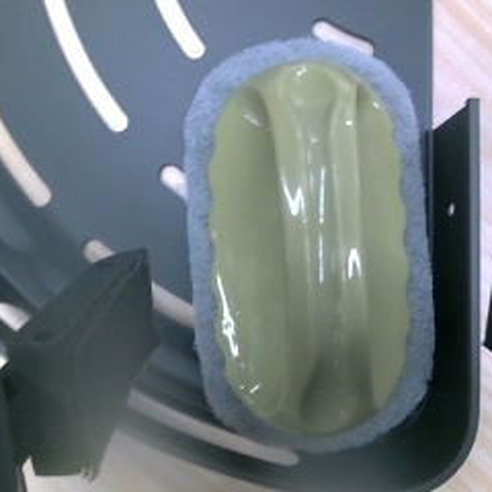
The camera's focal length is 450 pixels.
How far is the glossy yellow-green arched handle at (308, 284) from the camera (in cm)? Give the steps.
Real size ≈ 10.7 cm
Edges: (299, 64), (315, 432)
Size in the image = √((315 − 299)² + (432 − 64)²) = 368 px
Distance = focal length × real size ÷ size in the image = 450 × 10.7 ÷ 368 = 13.1 cm
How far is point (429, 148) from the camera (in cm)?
17.0
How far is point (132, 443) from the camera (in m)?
0.169
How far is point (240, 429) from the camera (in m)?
0.145
